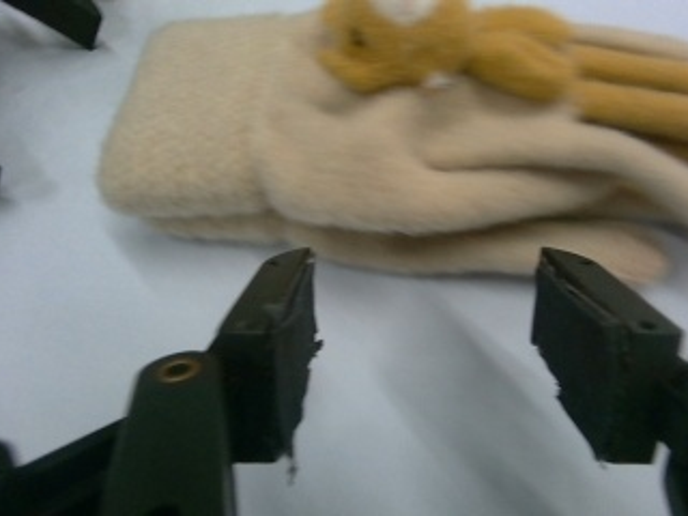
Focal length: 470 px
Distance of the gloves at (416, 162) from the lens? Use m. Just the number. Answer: 0.118
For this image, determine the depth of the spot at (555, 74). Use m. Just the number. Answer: 0.118
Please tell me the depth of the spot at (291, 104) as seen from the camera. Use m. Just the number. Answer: 0.129
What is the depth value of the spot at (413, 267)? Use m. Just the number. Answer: 0.141
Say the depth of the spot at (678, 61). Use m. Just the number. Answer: 0.135
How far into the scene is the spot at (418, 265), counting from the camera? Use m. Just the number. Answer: 0.139
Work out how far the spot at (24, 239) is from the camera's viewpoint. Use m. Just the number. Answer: 0.175
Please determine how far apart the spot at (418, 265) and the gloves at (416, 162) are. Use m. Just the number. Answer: 0.034
